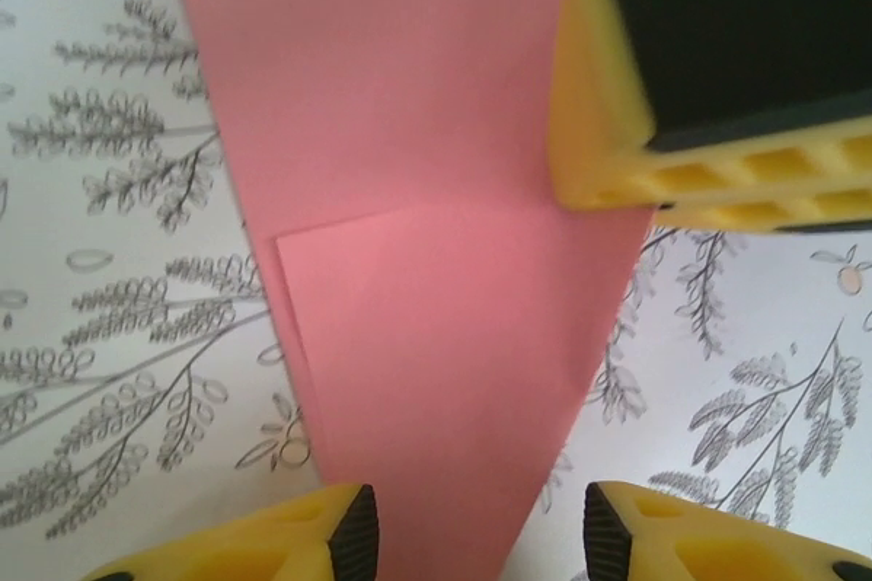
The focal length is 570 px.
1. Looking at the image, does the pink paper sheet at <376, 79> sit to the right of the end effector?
no
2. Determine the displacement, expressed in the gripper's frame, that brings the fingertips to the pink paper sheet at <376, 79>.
left: 2.4 cm, up: 6.1 cm, forward: 6.8 cm
